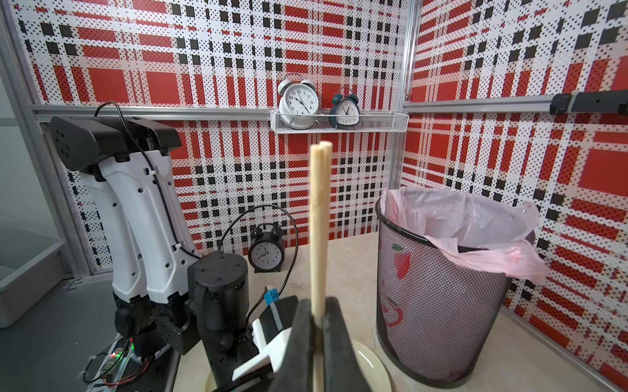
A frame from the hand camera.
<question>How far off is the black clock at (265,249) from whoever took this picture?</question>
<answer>64.2 cm.</answer>
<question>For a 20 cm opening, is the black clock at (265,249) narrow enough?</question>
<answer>Yes.</answer>
